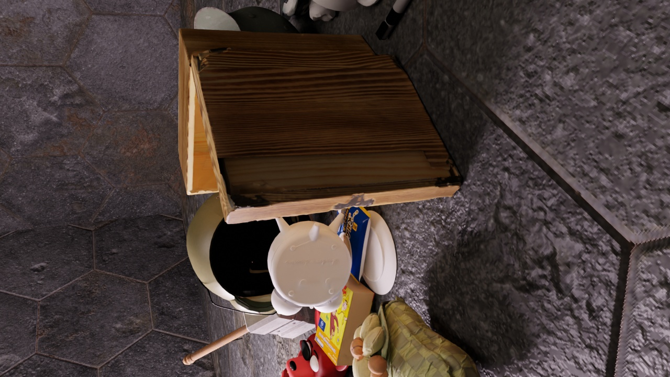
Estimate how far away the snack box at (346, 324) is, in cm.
81.2
